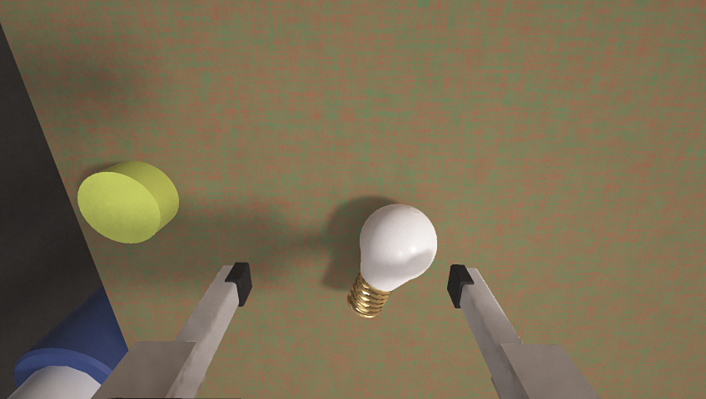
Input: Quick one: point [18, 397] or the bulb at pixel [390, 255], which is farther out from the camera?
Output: point [18, 397]
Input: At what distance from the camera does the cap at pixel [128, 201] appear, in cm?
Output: about 18.8 cm
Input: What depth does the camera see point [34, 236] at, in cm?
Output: about 47.5 cm
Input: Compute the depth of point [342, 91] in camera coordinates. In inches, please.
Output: about 7.3 in
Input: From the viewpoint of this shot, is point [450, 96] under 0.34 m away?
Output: yes
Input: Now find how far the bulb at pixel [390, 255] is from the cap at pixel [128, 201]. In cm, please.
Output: about 16.1 cm
